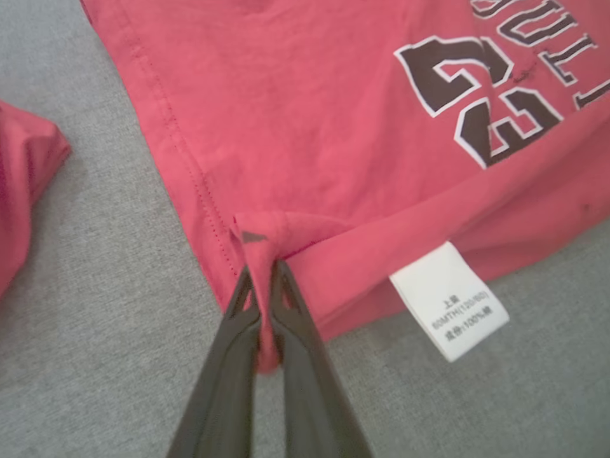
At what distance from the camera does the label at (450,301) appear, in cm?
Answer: 10.6 centimeters.
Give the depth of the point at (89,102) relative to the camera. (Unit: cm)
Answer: 14.9 centimeters.
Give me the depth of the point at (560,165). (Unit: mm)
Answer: 159 millimeters.
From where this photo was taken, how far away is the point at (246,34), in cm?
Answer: 17.8 centimeters.
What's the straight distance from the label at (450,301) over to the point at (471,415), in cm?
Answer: 6.5 centimeters.
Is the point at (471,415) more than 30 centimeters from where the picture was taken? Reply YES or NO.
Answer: NO.
